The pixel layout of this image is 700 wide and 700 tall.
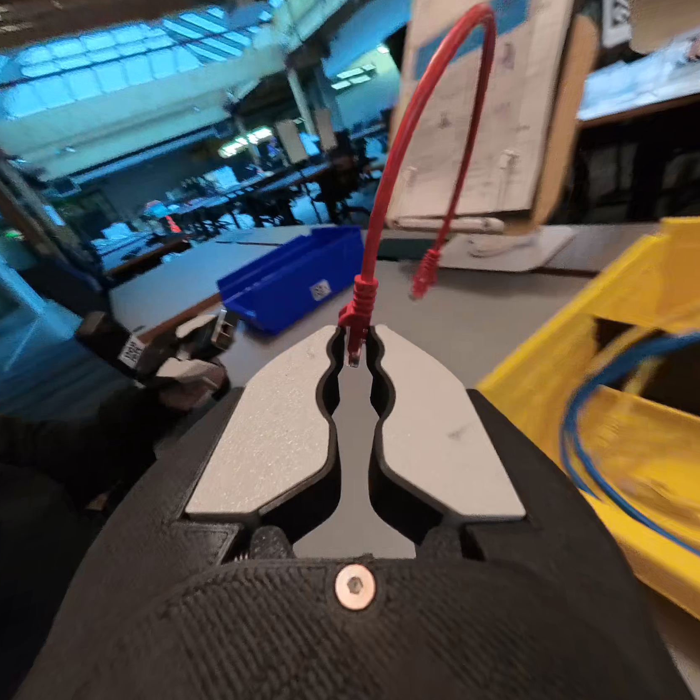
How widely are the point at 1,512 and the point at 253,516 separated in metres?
0.434

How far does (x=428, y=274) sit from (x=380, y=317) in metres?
0.337

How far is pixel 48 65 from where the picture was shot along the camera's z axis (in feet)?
14.543

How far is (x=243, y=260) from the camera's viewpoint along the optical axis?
124.8cm

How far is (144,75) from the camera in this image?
5019 millimetres

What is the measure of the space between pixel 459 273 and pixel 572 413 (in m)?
0.402

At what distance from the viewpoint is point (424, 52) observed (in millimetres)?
548

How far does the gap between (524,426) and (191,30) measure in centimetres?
695.4

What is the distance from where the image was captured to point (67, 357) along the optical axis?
3945mm

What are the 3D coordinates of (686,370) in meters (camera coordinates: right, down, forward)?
(0.250, 0.015, 0.244)

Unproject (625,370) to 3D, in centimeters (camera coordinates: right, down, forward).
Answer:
(20.0, 1.5, 23.9)

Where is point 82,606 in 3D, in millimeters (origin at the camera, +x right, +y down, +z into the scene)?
(-40, 39, 51)

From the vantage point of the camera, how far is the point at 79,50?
14.654 ft

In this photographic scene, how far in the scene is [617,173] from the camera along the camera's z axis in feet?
7.271

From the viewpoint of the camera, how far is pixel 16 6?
363.9 centimetres

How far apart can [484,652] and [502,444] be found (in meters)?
0.042

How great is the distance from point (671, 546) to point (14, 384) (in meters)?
5.242

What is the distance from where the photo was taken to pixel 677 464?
9.34 inches
